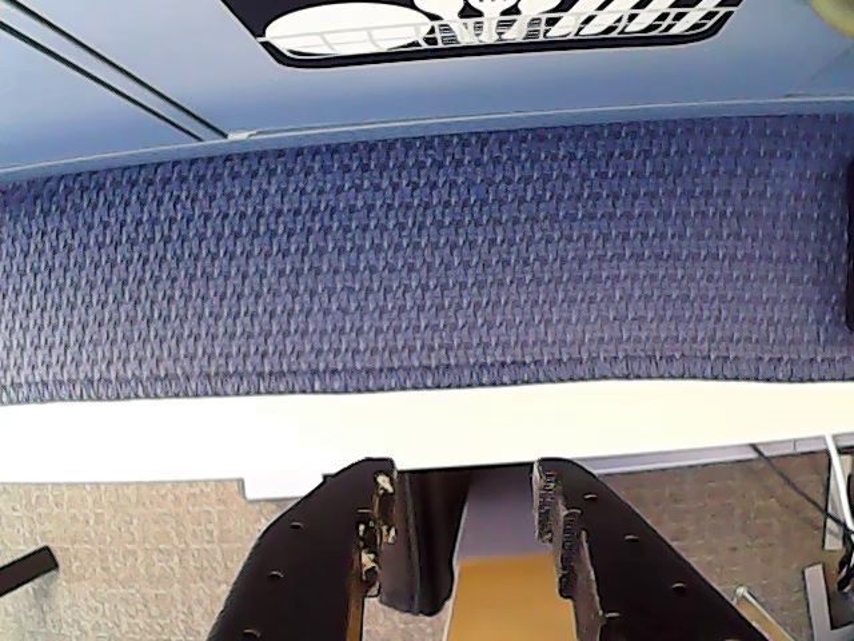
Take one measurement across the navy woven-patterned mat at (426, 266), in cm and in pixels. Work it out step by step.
True span ≈ 7.8 cm
Endpoints: (423, 139), (430, 386)
Span in the image = √((430 - 423)² + (386 - 139)²) = 247 px
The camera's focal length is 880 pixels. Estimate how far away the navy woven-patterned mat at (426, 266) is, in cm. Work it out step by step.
Distance = focal length × true span / span in the image = 880 × 7.8 / 247 = 27.8 cm
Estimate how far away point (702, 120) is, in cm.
27.0
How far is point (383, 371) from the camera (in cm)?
28.1
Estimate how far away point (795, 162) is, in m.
0.269
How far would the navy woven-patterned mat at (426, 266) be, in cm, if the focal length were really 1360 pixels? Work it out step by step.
Distance = focal length × true span / span in the image = 1360 × 7.8 / 247 = 42.9 cm
